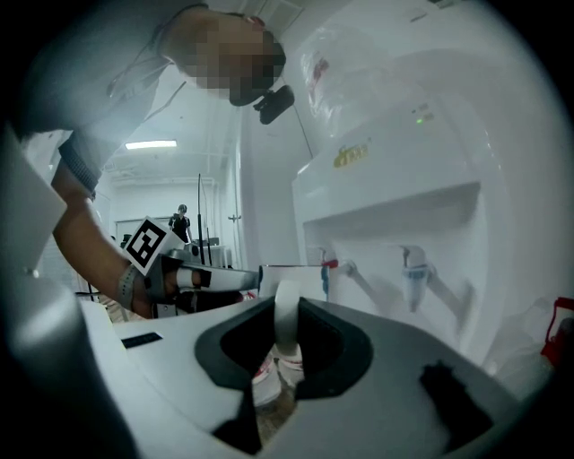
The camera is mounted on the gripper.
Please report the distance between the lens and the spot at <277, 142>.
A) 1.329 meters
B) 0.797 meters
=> B)
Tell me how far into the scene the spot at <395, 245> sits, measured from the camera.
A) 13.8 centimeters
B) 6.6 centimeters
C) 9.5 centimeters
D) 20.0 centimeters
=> A)
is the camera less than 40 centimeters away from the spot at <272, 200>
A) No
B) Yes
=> A)
